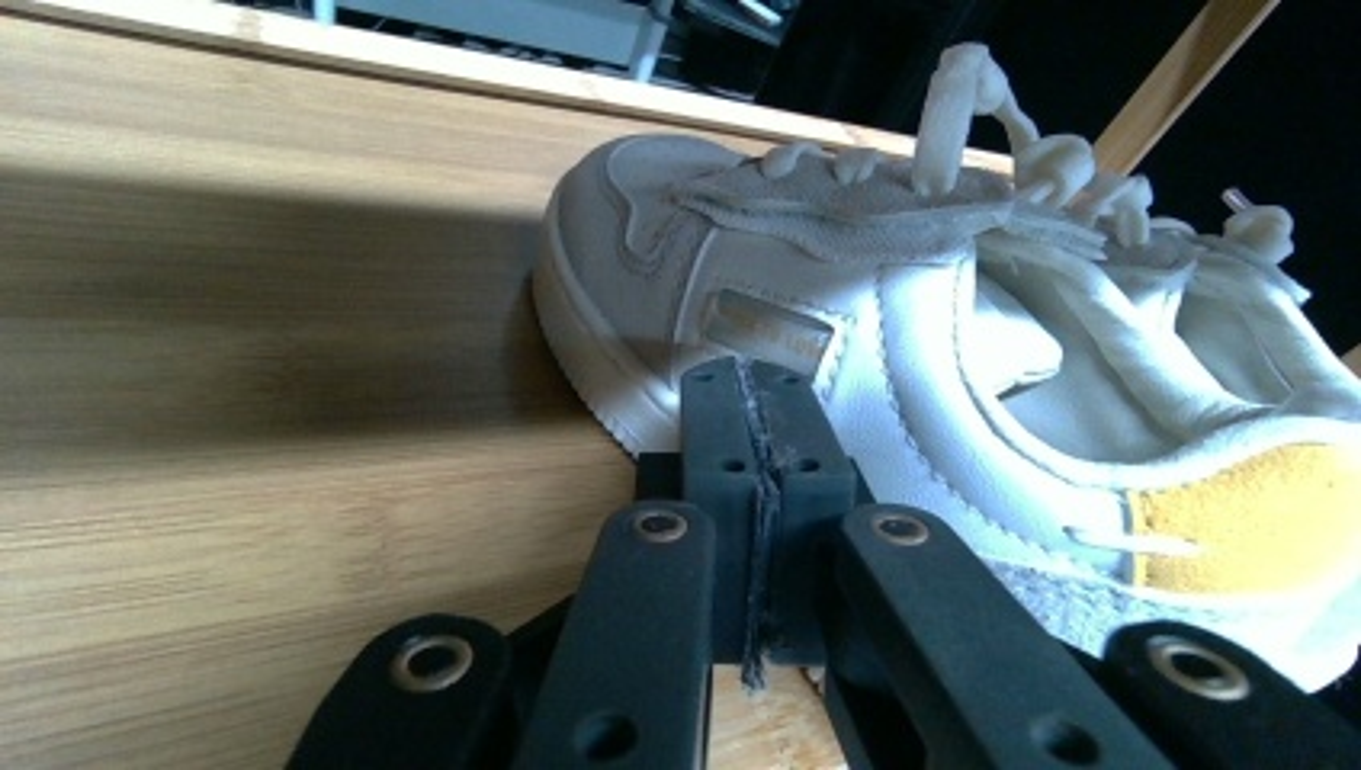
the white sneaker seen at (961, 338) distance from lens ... 121 millimeters
